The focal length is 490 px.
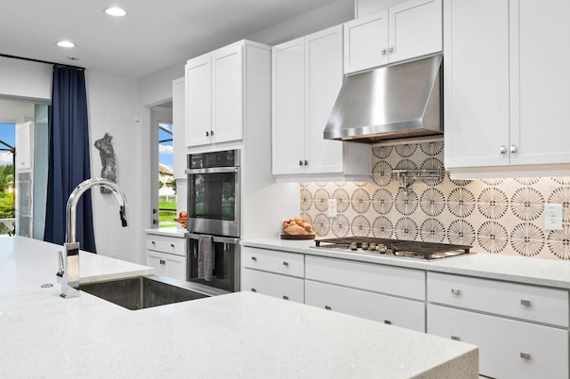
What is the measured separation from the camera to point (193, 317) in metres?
1.34

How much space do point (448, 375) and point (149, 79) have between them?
551cm

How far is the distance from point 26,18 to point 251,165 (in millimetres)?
2250

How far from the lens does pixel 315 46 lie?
350cm

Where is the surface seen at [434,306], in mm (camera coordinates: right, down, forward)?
(776, 610, 2533)

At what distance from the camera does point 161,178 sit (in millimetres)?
6249

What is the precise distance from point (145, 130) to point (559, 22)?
4.77 m

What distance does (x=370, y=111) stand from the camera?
2978mm

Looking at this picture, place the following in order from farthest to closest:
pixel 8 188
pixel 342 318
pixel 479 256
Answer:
1. pixel 8 188
2. pixel 479 256
3. pixel 342 318

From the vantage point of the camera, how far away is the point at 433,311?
2537mm

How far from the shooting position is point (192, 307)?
144cm

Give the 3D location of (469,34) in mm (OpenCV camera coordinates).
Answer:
(1008, -848, 2665)

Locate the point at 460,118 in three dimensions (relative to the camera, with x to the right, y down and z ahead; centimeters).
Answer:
(97, -40, 271)

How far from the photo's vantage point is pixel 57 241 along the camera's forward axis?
207 inches

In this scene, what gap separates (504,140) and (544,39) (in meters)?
0.52

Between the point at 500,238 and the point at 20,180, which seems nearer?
the point at 500,238

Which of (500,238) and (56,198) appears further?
(56,198)

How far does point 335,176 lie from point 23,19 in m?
2.91

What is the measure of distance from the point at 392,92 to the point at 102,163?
12.9 ft

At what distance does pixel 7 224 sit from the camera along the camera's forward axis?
517cm

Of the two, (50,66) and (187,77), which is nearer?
(187,77)

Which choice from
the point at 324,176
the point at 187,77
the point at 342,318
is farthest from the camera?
the point at 187,77

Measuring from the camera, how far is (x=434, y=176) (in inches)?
126
